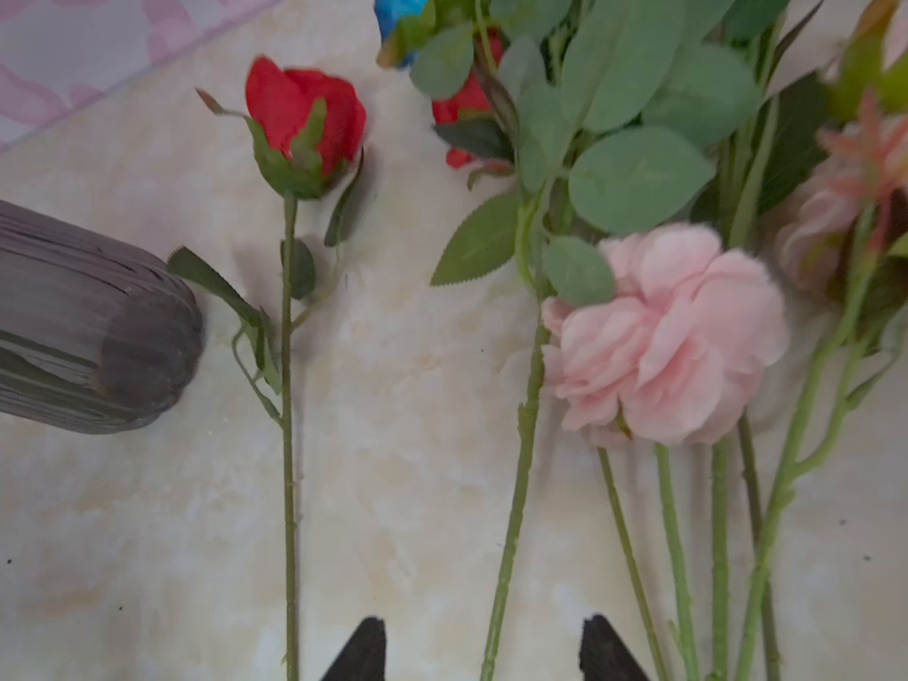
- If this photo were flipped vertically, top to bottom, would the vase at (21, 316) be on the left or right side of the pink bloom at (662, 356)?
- left
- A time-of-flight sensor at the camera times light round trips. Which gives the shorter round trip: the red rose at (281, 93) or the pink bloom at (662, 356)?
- the pink bloom
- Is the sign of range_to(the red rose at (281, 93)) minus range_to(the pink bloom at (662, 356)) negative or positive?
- positive
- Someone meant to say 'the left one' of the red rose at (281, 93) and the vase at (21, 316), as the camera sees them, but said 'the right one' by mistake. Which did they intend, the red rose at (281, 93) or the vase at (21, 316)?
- the vase
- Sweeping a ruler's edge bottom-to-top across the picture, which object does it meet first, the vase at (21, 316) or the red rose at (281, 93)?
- the vase
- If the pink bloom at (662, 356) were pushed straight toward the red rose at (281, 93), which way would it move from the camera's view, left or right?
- left
